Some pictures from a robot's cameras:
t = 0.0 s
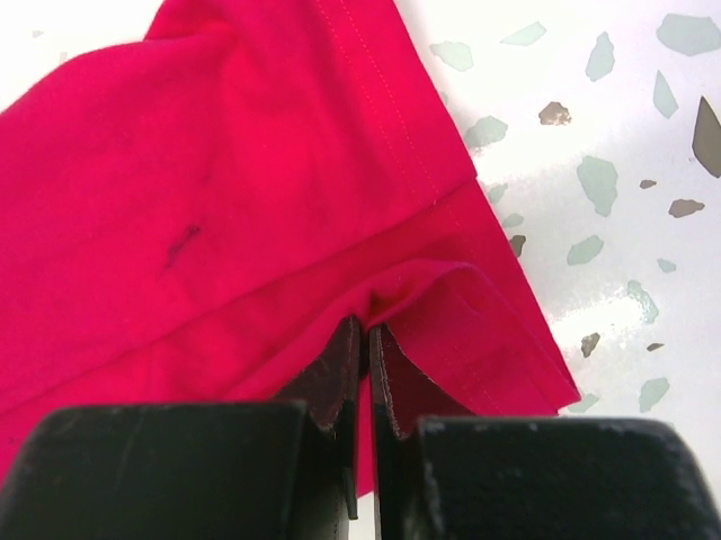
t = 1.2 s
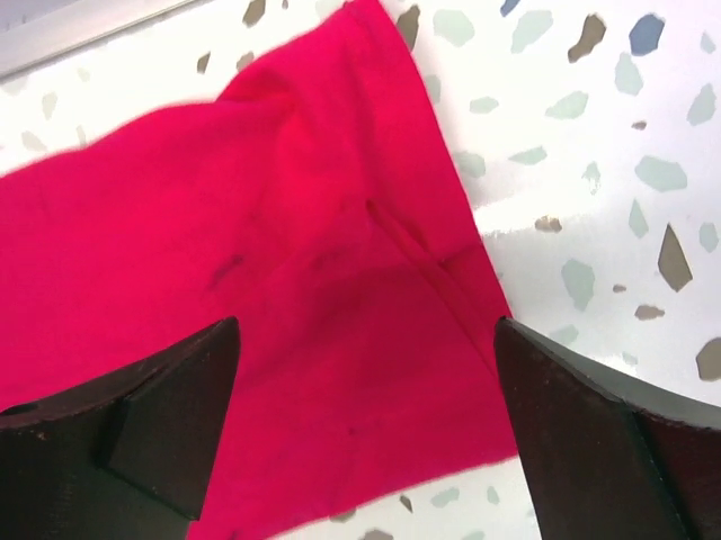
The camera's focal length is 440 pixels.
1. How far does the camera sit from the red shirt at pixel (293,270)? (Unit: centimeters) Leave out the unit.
20.0
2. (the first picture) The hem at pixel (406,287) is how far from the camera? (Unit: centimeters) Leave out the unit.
15.4
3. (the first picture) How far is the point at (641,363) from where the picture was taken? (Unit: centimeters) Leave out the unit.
16.7
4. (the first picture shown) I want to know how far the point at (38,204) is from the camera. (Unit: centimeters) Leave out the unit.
16.8
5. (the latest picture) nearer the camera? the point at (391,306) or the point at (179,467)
point at (179,467)
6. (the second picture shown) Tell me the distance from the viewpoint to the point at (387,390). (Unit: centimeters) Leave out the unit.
20.1
